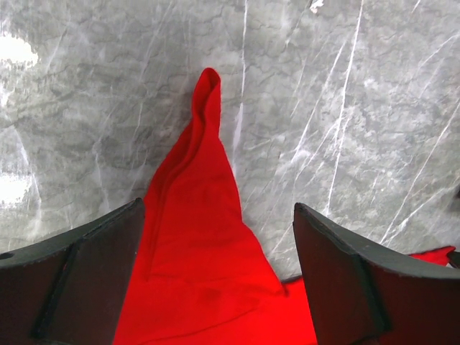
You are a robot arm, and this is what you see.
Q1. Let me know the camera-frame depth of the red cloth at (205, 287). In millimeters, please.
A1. The distance from the camera to the red cloth at (205, 287) is 226 millimeters.

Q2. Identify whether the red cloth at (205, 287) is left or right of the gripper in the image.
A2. To bring the tool in line with the red cloth at (205, 287), nudge it left.

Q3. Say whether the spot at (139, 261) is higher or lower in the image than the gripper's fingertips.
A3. In the image, the spot at (139, 261) appears lower than the gripper's fingertips.

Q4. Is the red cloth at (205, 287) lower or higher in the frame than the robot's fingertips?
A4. The red cloth at (205, 287) is lower in the frame.

